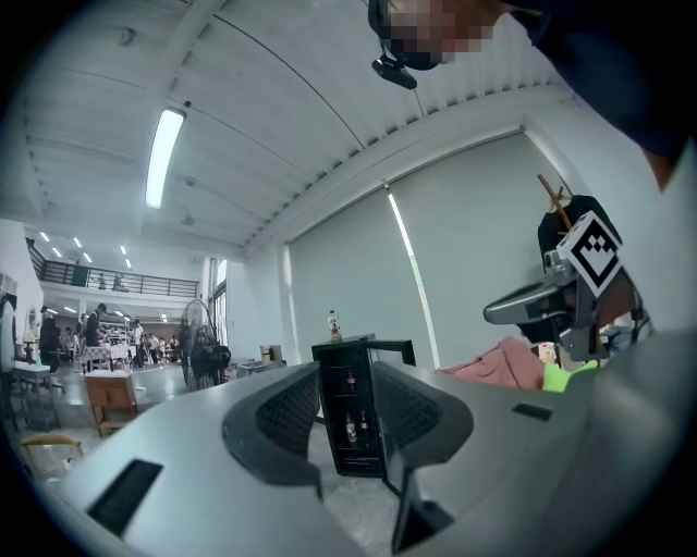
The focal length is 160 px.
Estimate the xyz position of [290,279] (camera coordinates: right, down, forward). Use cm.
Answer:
(-98.2, 0.2, 266.4)

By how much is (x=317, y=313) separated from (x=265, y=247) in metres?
1.723

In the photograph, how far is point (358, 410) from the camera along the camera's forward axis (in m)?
1.028

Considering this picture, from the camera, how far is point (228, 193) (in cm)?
182.9

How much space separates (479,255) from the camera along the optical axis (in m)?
1.201

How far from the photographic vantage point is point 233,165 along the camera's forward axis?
4.830 ft

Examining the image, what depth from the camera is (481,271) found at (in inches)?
46.50

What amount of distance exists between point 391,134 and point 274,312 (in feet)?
9.559

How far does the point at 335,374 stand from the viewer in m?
1.122

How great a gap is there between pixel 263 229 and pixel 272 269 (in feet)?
2.903

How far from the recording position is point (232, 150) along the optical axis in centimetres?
128.8

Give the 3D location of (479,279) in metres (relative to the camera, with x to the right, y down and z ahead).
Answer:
(1.121, 0.001, 1.186)

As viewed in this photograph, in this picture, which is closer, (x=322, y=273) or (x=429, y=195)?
(x=429, y=195)

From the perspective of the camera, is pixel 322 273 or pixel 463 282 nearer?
pixel 463 282

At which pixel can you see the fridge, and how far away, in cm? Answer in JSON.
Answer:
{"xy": [352, 419], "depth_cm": 101.0}

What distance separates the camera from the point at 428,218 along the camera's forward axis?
1.494m

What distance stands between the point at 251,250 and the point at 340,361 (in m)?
3.126

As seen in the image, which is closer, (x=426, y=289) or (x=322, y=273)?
(x=426, y=289)
